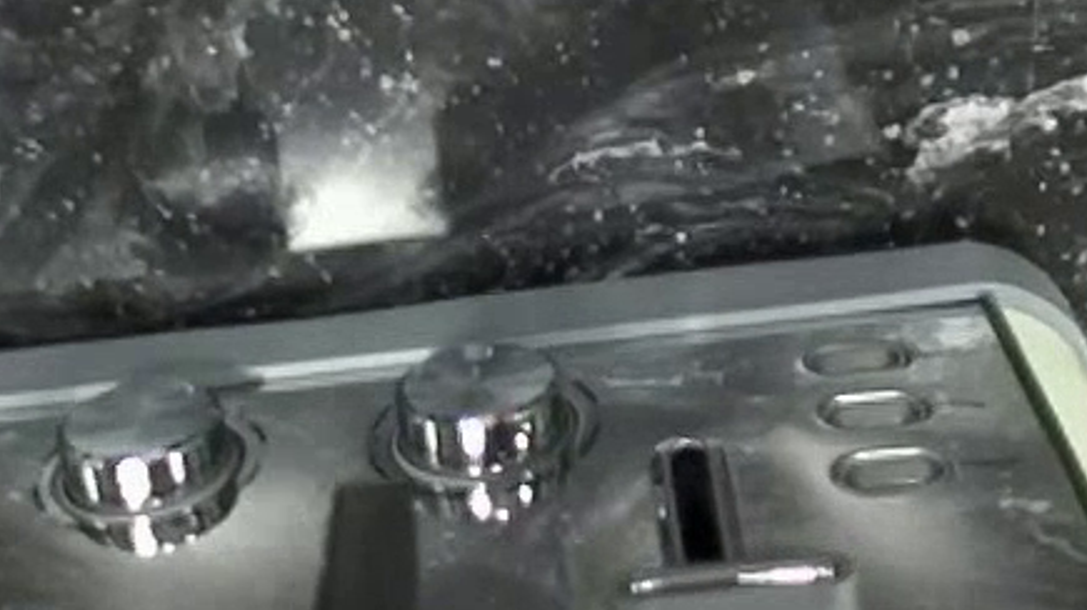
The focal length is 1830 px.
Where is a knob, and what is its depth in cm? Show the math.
Location: (483, 393)
Edges: (396, 411), (565, 411)
Apparent size = 565 − 396 = 169 px
Real size ≈ 2.6 cm
Depth = focal length × real size ÷ apparent size = 1830 × 2.6 ÷ 169 = 28.2 cm
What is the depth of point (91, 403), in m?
0.297
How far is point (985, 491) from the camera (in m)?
0.277
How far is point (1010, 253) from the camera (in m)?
0.330
